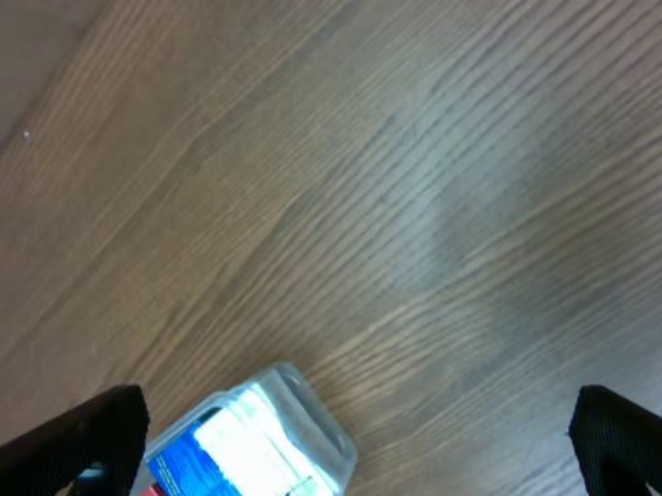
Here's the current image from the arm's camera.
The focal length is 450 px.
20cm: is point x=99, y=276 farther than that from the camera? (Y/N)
Y

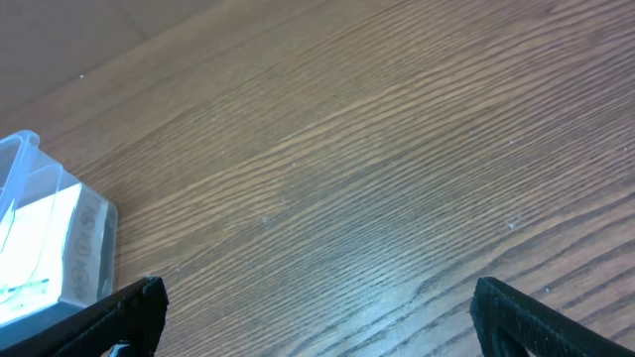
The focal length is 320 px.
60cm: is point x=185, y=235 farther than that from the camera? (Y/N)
N

